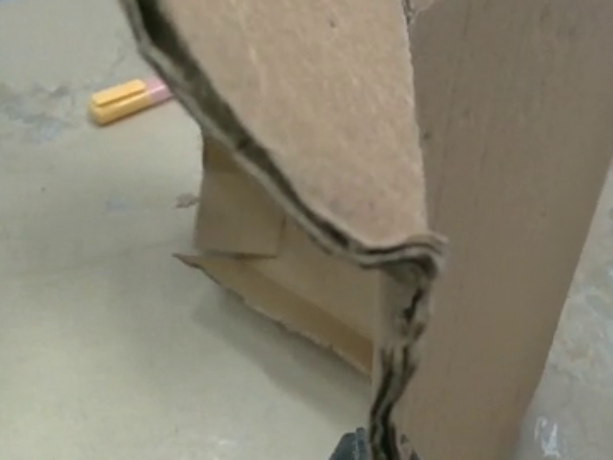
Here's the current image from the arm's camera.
How far away from the viewer does the point at (143, 159) sit (centimetres)? Answer: 56.6
How far away from the viewer does the point at (48, 5) sit (centimetres)? Answer: 74.3
How far away from the viewer does the point at (574, 324) sit (centimetres)? Answer: 42.5
How far away from the viewer does the point at (84, 188) sit (centimetres)? Answer: 54.6
How far away from the viewer does the point at (92, 84) sit (centimetres)? Answer: 64.1
How far away from the viewer does the point at (16, 345) sit (centimetres)? Answer: 44.7
For this image, determine the depth of the point at (14, 249). (in centimetres) Answer: 50.5
